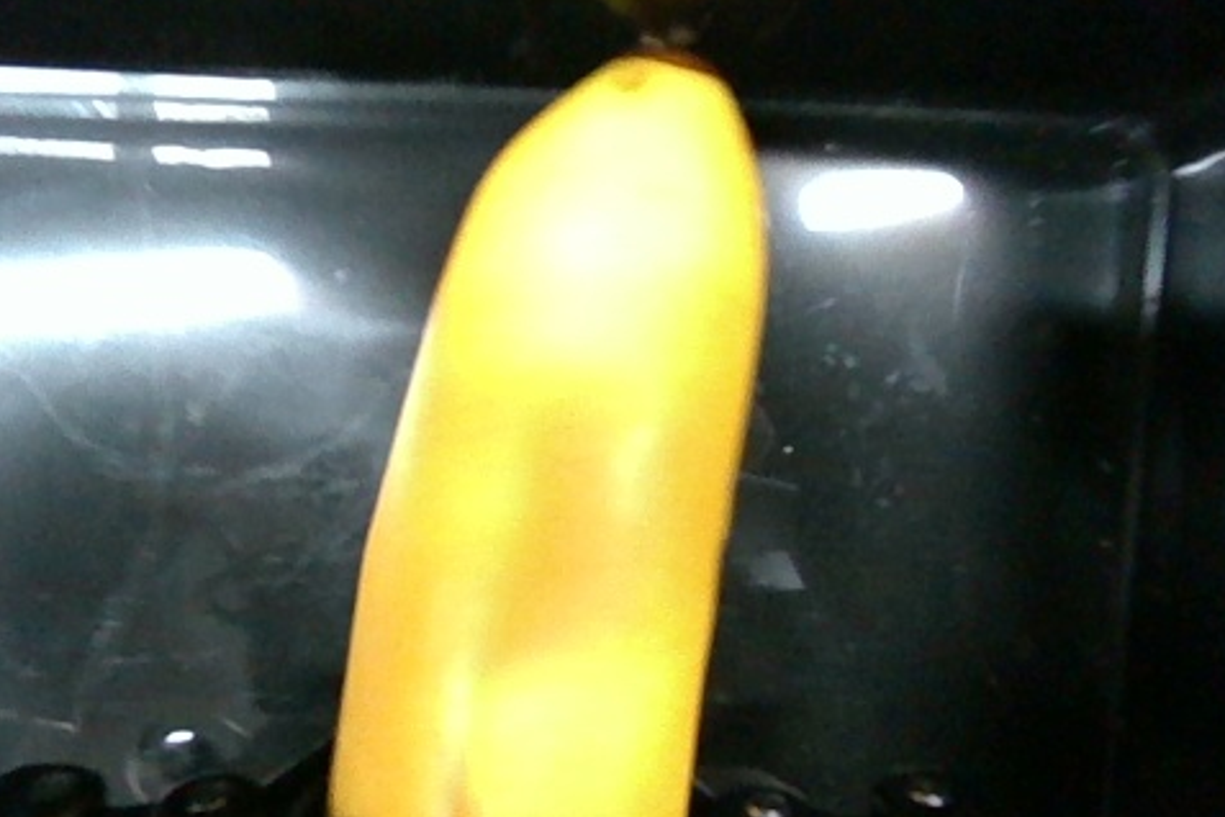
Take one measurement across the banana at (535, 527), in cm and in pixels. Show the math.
Actual size: about 3.7 cm
Edges: (379, 504), (719, 555)
Apparent size = sqrt((719 - 379)^2 + (555 - 504)^2) = 344 px
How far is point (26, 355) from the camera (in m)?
0.156
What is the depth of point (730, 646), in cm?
15.8
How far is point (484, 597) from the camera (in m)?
0.097
